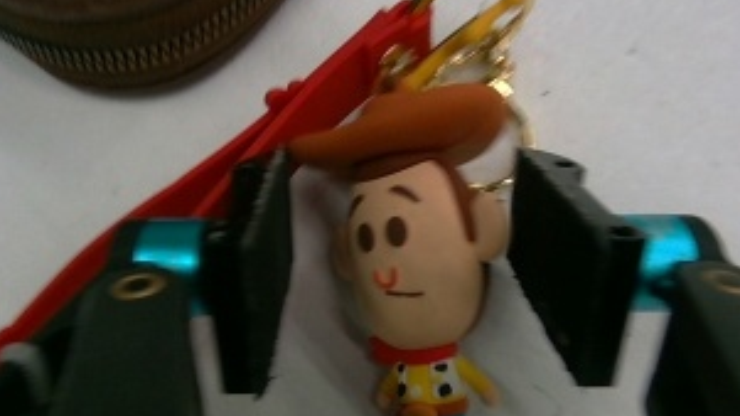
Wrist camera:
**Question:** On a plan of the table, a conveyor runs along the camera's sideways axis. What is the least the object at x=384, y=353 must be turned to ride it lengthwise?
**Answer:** approx. 5°

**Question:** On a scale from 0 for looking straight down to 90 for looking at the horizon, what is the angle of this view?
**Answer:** approx. 21°

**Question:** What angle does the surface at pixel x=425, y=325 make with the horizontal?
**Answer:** approx. 31°

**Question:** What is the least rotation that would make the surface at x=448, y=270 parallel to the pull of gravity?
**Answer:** approx. 69°

